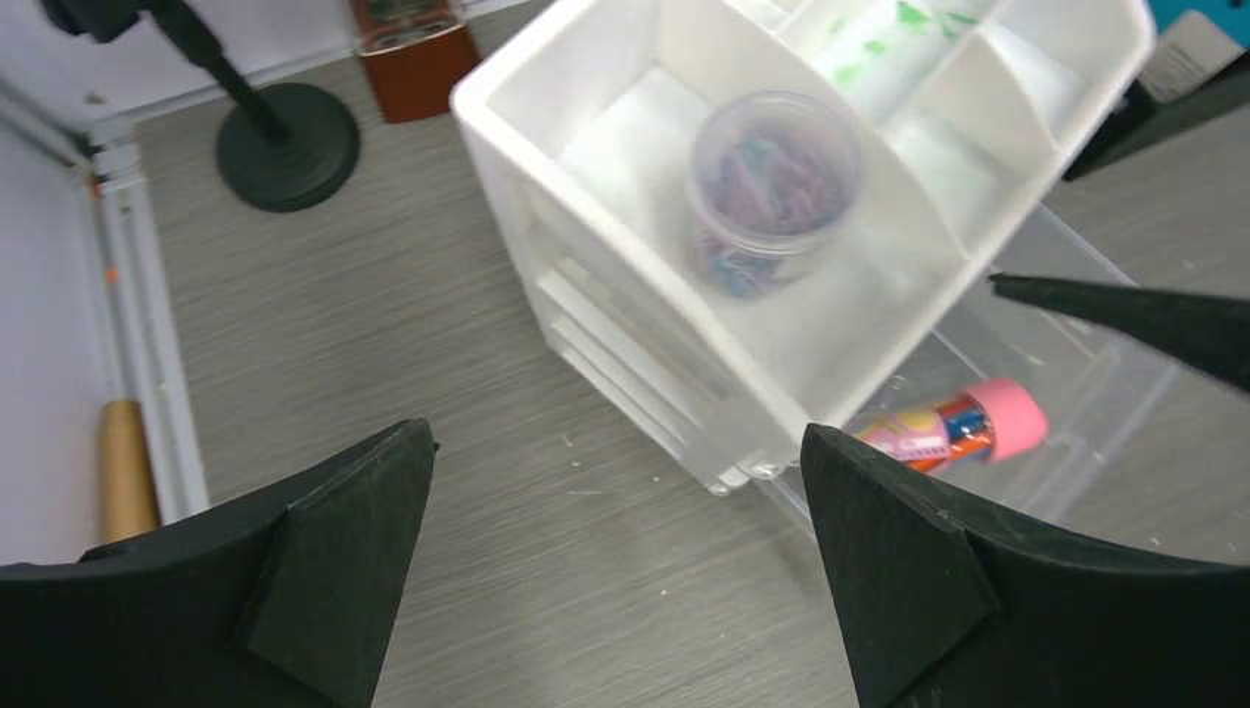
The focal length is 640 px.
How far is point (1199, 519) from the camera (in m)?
0.43
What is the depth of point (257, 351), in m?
0.46
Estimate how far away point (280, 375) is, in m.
0.46
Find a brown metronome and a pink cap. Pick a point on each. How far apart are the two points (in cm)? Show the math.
Brown metronome: pixel (414, 40), depth ≈ 45.5 cm
Pink cap: pixel (1017, 419), depth ≈ 33.4 cm
Offset in the image plane ≈ 44.2 cm
Depth offset = 45.5 - 33.4 = 12.1 cm
Straight-line distance = √(offset in the image plane² + depth offset²) = √(44.2² + 12.1²) = 45.8 cm
